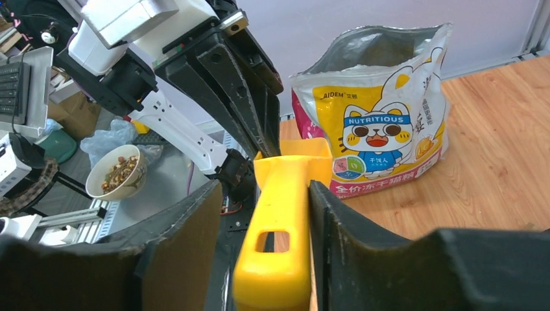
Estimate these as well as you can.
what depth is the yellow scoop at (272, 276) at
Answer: The yellow scoop at (272, 276) lies at roughly 7.7 centimetres from the camera.
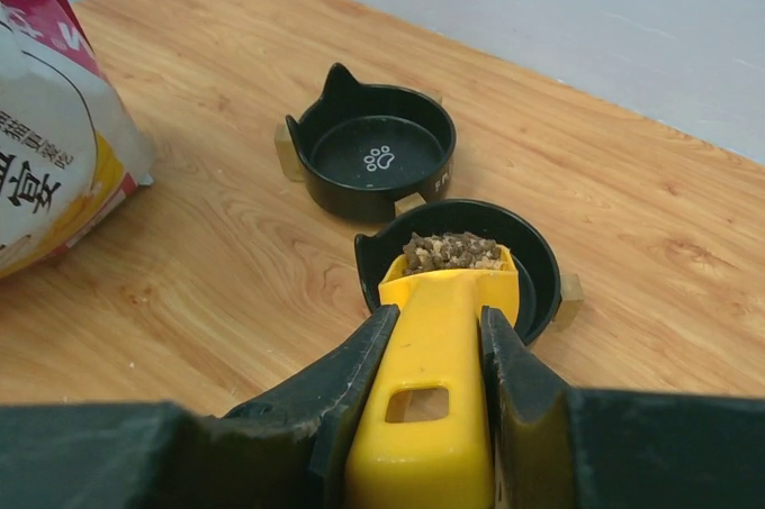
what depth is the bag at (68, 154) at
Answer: The bag at (68, 154) lies at roughly 27.4 centimetres from the camera.
